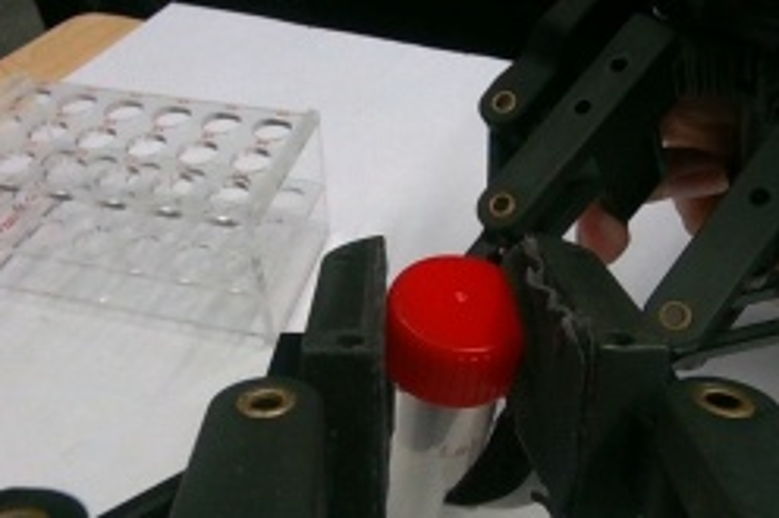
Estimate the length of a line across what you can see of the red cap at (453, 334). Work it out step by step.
Actual size ≈ 2.2 cm
Endpoints: (453, 259), (453, 406)
Size in pixels = 406 − 259 = 147 px
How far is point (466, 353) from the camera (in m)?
0.091
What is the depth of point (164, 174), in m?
0.277
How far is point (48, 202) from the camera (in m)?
0.287
